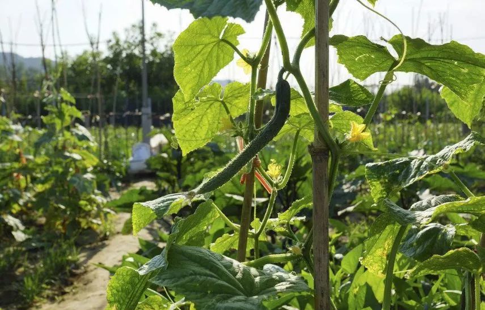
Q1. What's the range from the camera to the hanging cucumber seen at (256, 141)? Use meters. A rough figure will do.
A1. 1.4 m.

